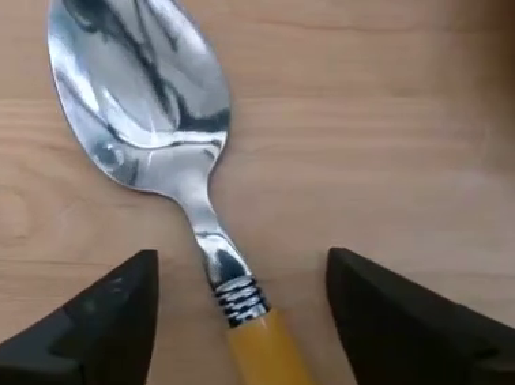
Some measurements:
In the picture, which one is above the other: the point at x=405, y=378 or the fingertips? the fingertips
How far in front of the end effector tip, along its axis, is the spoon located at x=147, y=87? 3 cm
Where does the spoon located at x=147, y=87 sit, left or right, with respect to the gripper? left
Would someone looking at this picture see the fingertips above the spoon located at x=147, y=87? no
